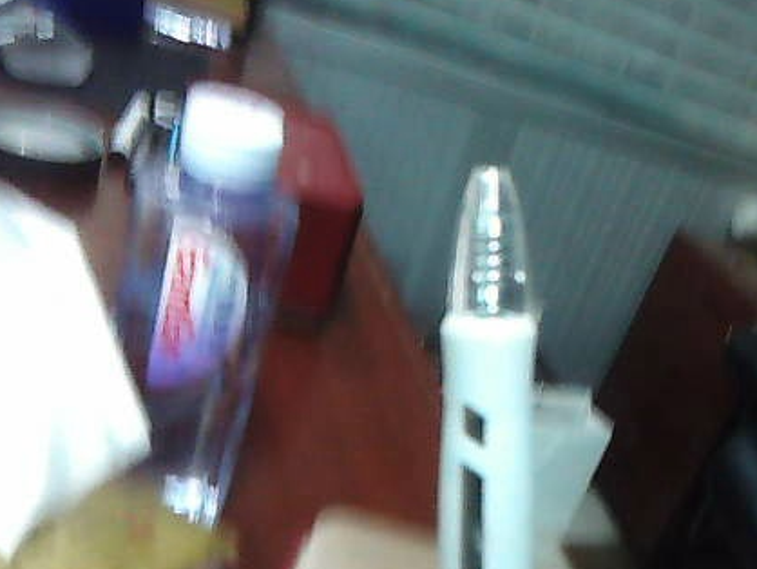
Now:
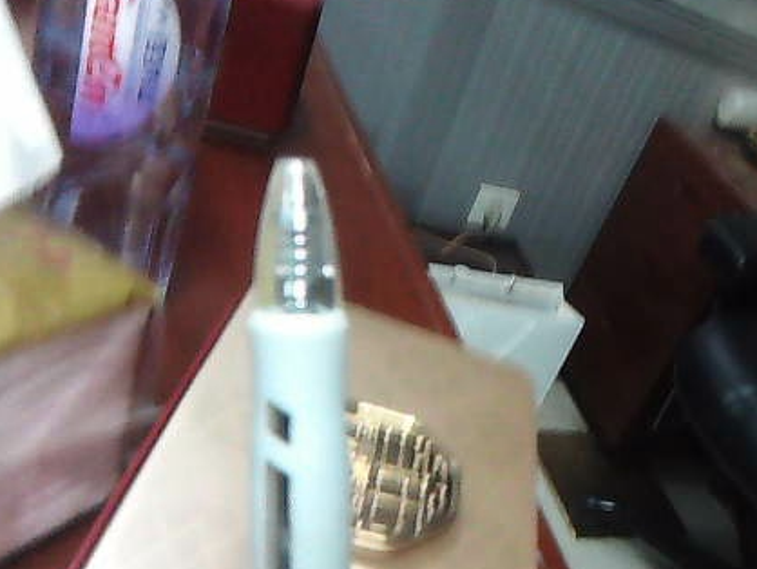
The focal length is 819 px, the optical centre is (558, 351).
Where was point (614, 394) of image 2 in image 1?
[647, 504]
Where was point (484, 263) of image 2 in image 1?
hidden
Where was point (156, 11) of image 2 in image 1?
[227, 277]
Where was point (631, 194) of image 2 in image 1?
[652, 306]
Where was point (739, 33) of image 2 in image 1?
[748, 149]
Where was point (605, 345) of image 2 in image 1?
[635, 454]
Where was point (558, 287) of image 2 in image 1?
[586, 399]
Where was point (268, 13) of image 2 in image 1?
[314, 214]
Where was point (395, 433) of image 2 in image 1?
out of view
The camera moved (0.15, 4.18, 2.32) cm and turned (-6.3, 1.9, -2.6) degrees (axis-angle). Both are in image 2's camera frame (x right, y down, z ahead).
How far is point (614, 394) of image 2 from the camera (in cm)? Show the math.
In image 1: (647, 504)
Lens distortion: small
Without the rotation = (647, 504) rotated by (6.3, -1.9, 2.6) degrees = (614, 415)
Shift in y = 415 - 394 = 21 px
Pixels from centre = 415 - 351 = 64 px
Depth = (focal length * move down - pixels from centre * move ahead) / shift = (819 * 4.18 - 64 * 2.32) / 21 = (3423.42 - 148.48) / 21 = 3274.94 / 21 = 155.9 cm
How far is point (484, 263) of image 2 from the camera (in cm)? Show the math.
In image 1: hidden, so can't triangulate
Depth: about 152.2 cm
